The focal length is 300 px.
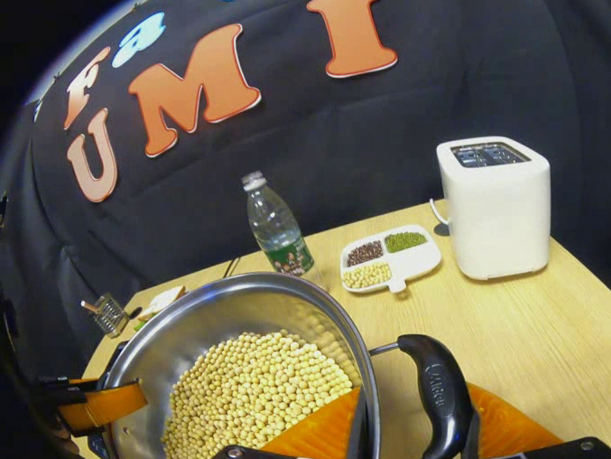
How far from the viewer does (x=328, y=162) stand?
66.5cm

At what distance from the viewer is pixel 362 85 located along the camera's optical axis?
574 mm

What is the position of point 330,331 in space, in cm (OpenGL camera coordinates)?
(1.5, -8.2, -19.6)

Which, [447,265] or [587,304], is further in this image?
[447,265]

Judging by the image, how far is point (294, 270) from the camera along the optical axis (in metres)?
0.398

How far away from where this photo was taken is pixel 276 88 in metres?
0.604

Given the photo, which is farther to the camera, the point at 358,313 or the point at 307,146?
the point at 307,146

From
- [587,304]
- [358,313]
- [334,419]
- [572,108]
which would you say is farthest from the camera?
[572,108]

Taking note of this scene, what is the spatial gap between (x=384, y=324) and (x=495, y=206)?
8.15 inches

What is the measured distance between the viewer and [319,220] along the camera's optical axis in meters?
0.731

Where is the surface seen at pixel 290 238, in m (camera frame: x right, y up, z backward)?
(-0.021, -0.013, -0.388)

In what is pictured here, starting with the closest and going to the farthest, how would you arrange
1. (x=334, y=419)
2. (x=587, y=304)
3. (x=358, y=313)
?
(x=334, y=419) < (x=587, y=304) < (x=358, y=313)

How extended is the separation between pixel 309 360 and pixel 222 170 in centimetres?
60.6

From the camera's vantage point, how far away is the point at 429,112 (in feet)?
1.872

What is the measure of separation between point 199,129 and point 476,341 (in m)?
0.746

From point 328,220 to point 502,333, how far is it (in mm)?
539

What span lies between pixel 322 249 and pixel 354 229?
0.086m

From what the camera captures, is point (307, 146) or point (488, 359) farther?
point (307, 146)

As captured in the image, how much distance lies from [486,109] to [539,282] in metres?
0.501

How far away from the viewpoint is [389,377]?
247 mm

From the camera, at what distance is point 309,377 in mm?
198

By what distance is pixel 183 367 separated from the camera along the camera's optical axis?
262 mm

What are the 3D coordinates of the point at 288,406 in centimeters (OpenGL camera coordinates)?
(-2.5, -14.6, -18.2)
